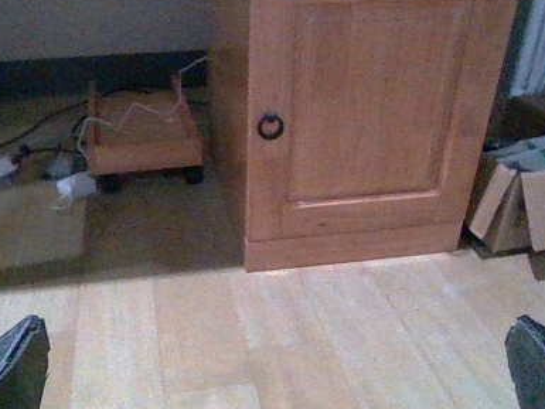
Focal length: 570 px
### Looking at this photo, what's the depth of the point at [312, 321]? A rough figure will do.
90 cm.

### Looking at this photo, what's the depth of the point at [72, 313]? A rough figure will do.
90 cm.

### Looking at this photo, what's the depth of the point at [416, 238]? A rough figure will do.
107 cm.

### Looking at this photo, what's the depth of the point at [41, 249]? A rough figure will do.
104 cm.

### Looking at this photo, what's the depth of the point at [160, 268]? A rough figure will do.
101 cm.

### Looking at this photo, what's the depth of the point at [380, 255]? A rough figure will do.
106 cm.

